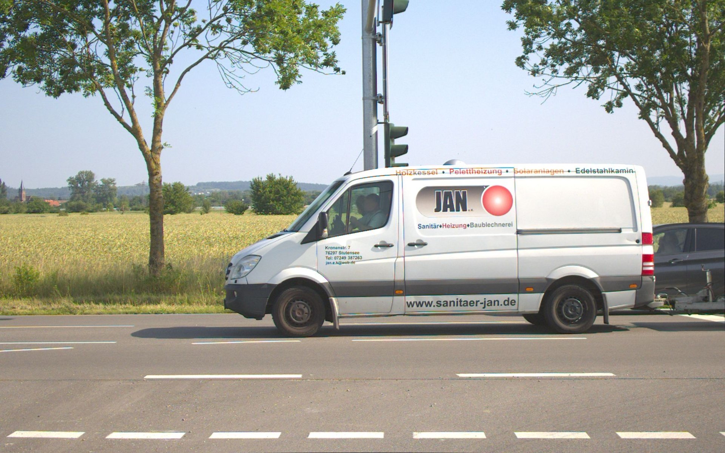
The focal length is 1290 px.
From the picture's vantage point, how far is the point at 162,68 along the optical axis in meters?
33.7

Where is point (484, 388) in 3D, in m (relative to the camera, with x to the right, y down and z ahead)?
(1.12, 1.49, 11.62)

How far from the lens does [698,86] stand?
114 ft

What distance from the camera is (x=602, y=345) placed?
15932 mm

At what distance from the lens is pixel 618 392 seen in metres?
11.3

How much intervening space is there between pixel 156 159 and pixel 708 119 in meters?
13.8

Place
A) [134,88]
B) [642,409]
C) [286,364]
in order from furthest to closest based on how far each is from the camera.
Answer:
1. [134,88]
2. [286,364]
3. [642,409]

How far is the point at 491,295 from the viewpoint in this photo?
56.4 feet

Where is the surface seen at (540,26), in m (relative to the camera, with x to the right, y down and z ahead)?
(4.64, -5.00, 33.26)

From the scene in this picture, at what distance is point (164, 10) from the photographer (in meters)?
36.0

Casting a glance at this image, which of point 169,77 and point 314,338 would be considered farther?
point 169,77

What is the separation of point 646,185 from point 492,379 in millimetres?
6092

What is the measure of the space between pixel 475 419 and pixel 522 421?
35 cm

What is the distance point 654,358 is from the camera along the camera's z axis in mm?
14245

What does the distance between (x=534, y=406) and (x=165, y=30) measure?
24014 millimetres

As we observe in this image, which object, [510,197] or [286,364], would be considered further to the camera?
[510,197]

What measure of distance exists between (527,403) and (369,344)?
546cm

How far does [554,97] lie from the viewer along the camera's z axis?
33.5m

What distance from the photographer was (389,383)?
1198 centimetres

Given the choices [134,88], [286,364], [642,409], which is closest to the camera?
[642,409]

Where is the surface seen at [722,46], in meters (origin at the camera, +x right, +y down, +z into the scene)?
(8.76, -4.21, 31.32)

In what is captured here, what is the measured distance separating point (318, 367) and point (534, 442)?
4954 mm
